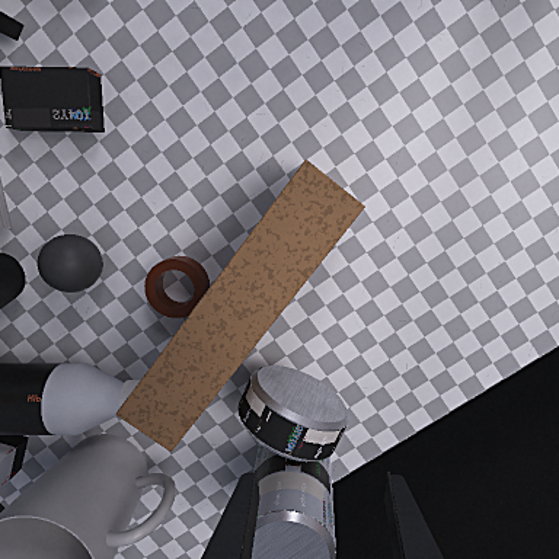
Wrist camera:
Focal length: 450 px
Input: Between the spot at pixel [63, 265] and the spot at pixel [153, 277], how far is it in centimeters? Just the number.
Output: 6.5
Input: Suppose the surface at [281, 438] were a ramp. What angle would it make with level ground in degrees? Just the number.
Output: 8
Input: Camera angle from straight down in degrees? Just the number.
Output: 12
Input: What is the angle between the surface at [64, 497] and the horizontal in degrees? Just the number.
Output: 87
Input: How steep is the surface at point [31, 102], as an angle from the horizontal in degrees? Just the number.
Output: 0
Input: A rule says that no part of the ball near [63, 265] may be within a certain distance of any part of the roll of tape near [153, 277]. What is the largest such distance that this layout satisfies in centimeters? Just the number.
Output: 3.6
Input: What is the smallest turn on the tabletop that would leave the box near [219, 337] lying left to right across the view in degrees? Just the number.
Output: 53
